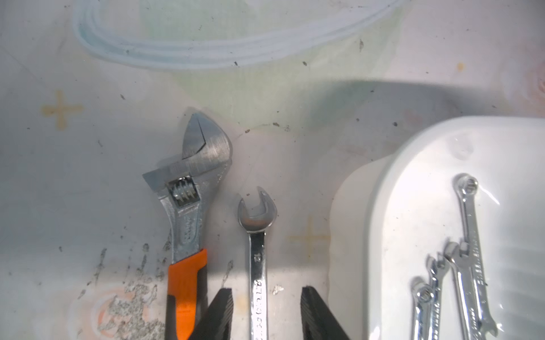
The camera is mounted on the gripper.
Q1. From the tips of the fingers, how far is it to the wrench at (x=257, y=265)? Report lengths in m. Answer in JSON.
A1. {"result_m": 0.037}

